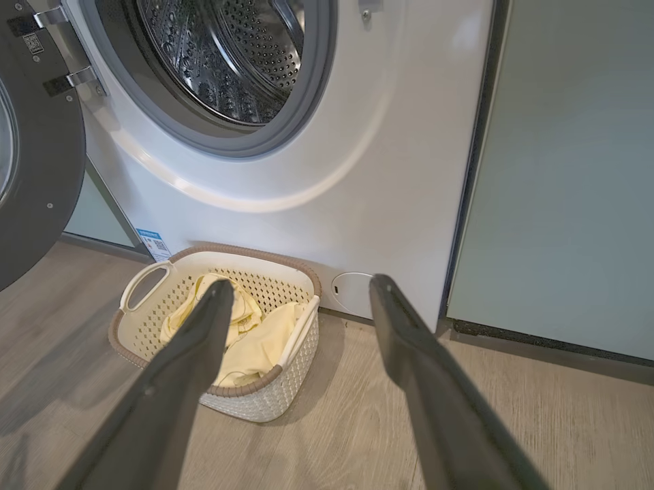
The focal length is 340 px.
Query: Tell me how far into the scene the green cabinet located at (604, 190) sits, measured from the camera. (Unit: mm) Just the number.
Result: 312
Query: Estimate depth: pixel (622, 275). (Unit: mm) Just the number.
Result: 365
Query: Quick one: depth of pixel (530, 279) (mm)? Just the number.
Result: 408
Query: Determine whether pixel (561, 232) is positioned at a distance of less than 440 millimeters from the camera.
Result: yes
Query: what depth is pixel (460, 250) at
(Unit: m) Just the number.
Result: 0.412
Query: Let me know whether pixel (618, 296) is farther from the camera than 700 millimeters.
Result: no
